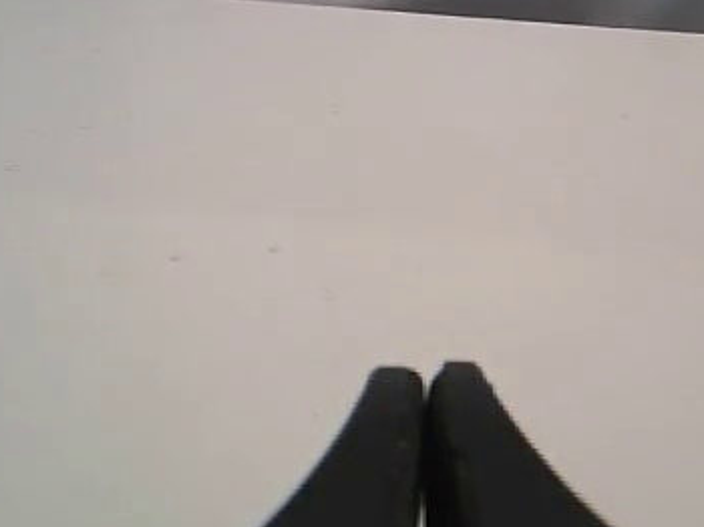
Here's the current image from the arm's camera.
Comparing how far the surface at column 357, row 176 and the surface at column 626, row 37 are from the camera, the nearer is the surface at column 357, row 176.
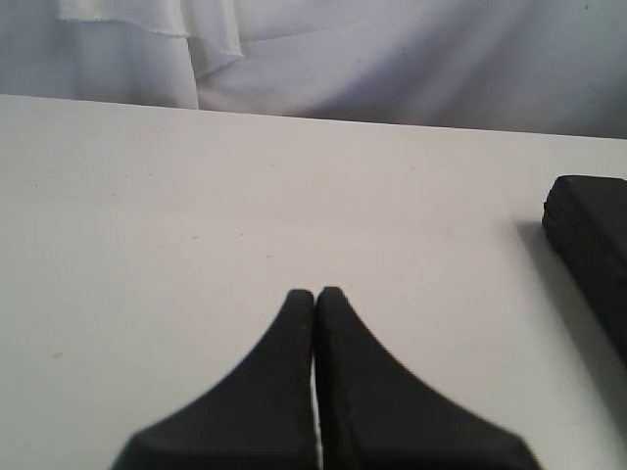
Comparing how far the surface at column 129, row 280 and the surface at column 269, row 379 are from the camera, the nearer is the surface at column 269, row 379.
